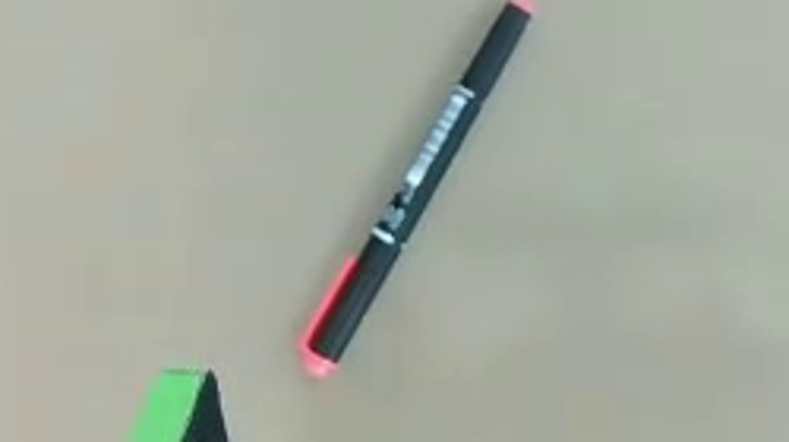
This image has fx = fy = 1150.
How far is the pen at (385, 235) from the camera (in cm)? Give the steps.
True span ≈ 13.5 cm
Edges: (308, 370), (520, 1)
Apparent span = √((520 - 308)² + (370 - 1)²) = 426 px
Distance from the camera = focal length · true span / apparent span = 1150 · 13.5 / 426 = 36.4 cm
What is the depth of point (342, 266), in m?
0.36
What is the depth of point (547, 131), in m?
0.37
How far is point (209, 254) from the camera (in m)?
0.35
